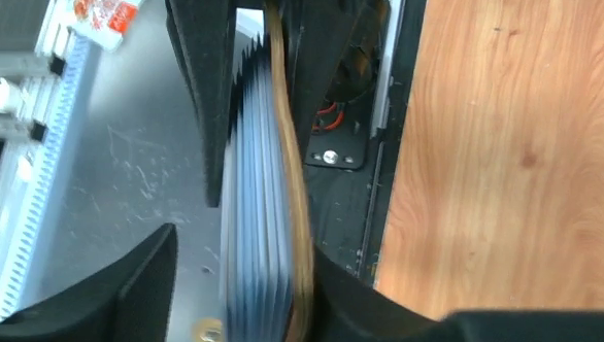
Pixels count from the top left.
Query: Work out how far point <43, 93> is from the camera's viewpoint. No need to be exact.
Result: 67 centimetres
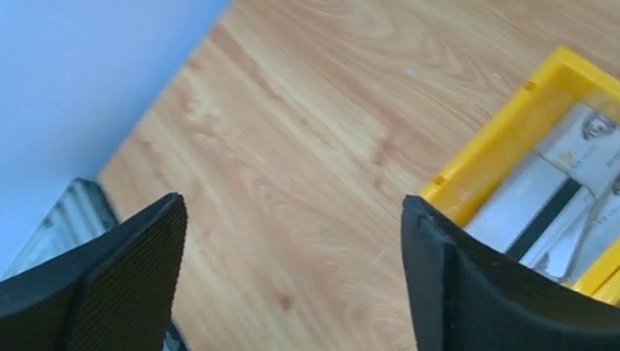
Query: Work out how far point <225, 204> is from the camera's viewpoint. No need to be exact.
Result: 59 centimetres
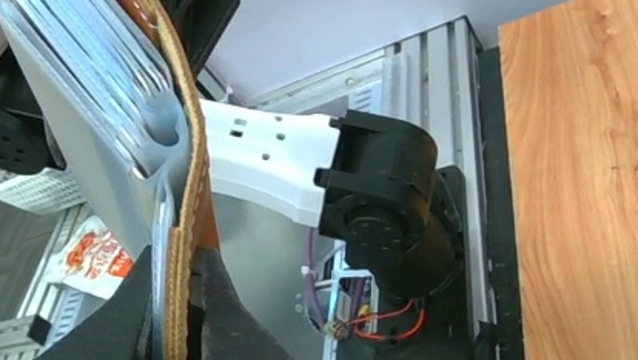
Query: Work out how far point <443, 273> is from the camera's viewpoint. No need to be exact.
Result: 50 centimetres
